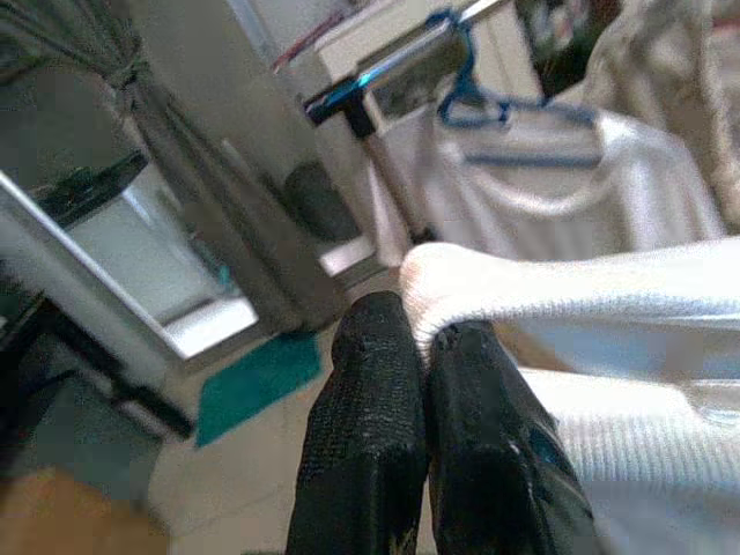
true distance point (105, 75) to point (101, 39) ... 96 millimeters.
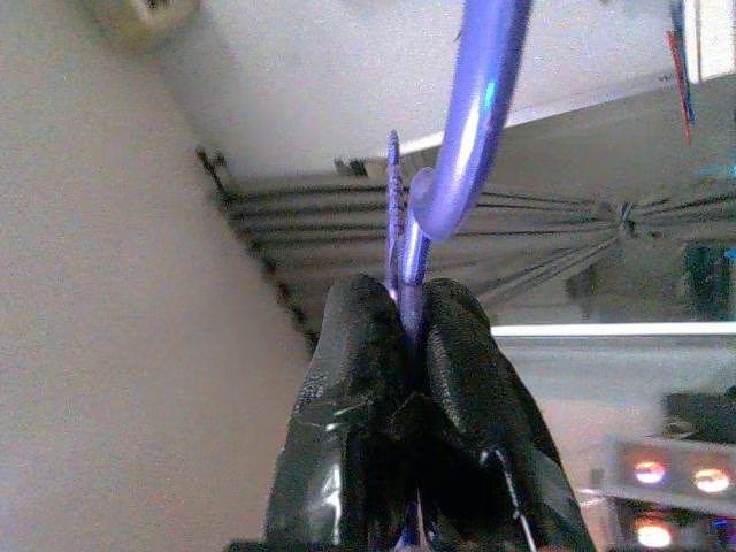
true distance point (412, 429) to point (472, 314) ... 25 millimeters.
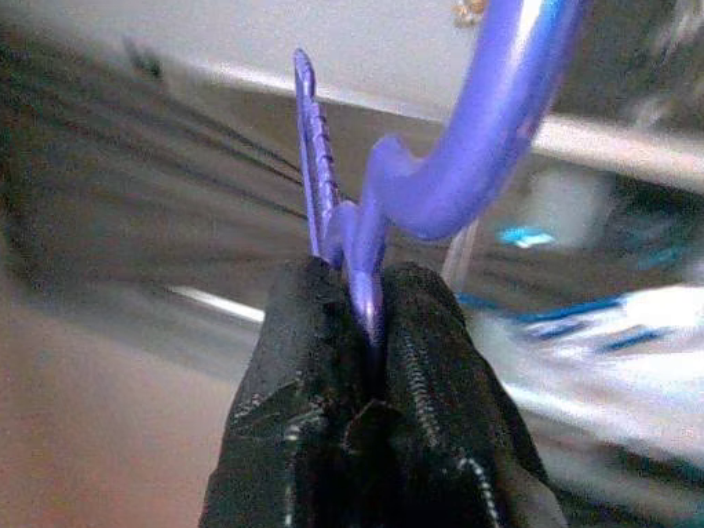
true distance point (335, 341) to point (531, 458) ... 27 millimeters.
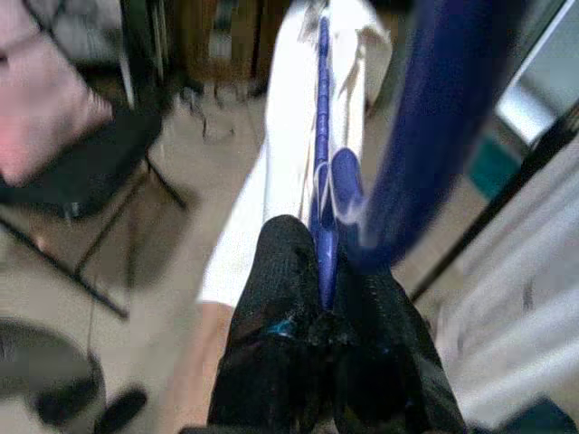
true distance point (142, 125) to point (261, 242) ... 917 millimeters.
